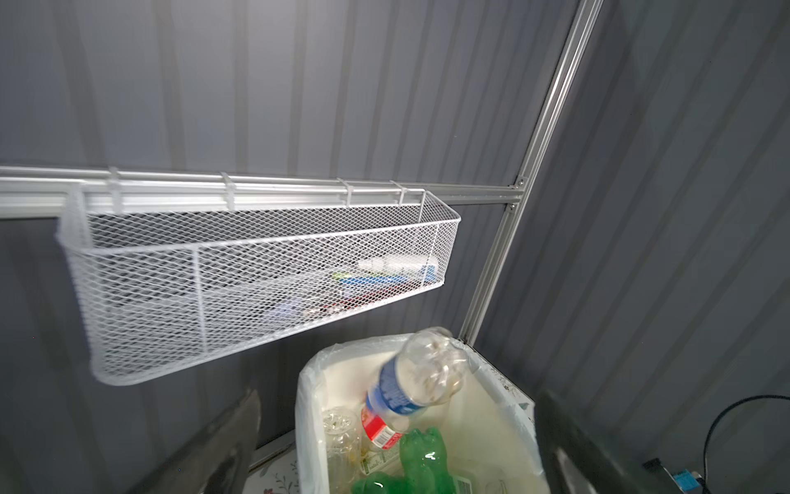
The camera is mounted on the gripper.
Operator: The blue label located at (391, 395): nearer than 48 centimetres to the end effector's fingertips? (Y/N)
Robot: Y
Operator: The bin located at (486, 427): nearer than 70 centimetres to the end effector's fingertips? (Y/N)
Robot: Y
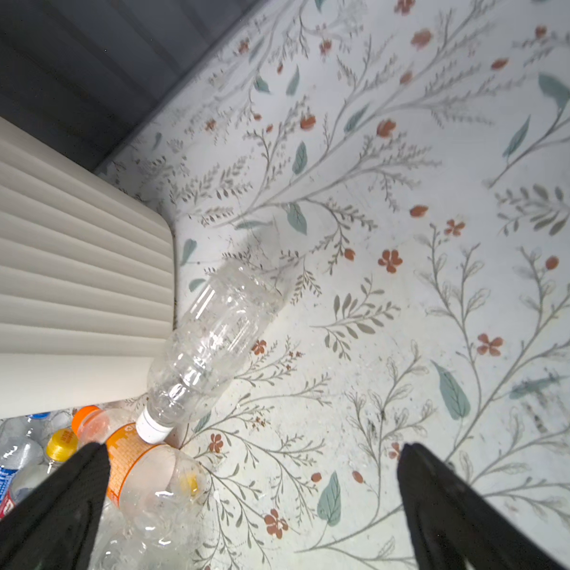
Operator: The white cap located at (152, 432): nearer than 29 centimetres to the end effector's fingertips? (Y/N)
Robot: Y
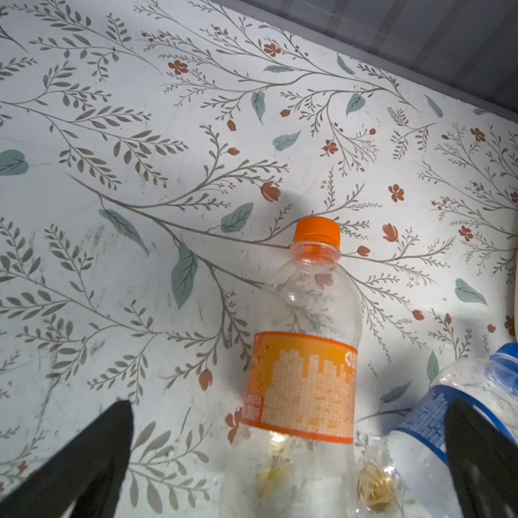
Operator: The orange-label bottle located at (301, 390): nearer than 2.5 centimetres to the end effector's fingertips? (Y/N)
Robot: N
